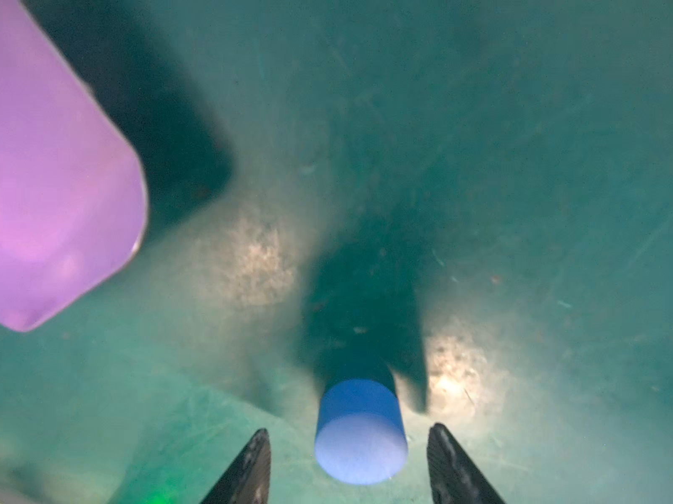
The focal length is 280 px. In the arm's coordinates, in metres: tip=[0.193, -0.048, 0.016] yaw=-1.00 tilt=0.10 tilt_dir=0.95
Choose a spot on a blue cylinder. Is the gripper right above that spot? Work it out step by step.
Blue cylinder: at (360, 431)
Going straight down, the gripper lands at: (344, 441)
Offset right in the image: about 0.005 m
Offset up in the image: about 0.011 m
Image right, in the arm's axes = (cos(yaw), sin(yaw)) = (cos(-1.00), sin(-1.00)) = (0.540, -0.841)
Image up, in the arm's axes = (-sin(yaw), cos(yaw)) = (0.841, 0.540)
Move = offset right * image right + offset up * image up = 0.005 * (0.540, -0.841) + 0.011 * (0.841, 0.540) = (0.012, 0.002) m
New position = tip + move = (0.193, -0.048) + (0.012, 0.002) = (0.205, -0.046) m
Length of the move = sqrt(0.012^2 + 0.002^2) = 0.012 m
Lined up (within 0.02 m)? 0.012 < 0.02, so yes
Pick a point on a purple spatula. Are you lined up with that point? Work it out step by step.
Purple spatula: at (35, 174)
Going straight down, the gripper lands at: (344, 441)
Offset right in the image: about -0.082 m
Offset up in the image: about 0.078 m
Image right, in the arm's axes = (cos(yaw), sin(yaw)) = (cos(-1.00), sin(-1.00)) = (0.540, -0.841)
Image up, in the arm's axes = (-sin(yaw), cos(yaw)) = (0.841, 0.540)
Move = offset right * image right + offset up * image up = -0.082 * (0.540, -0.841) + 0.078 * (0.841, 0.540) = (0.021, 0.111) m
New position = tip + move = (0.193, -0.048) + (0.021, 0.111) = (0.214, 0.063) m
Length of the move = sqrt(0.021^2 + 0.111^2) = 0.113 m
Lined up (within 0.02 m)? 0.113 >= 0.02, so no
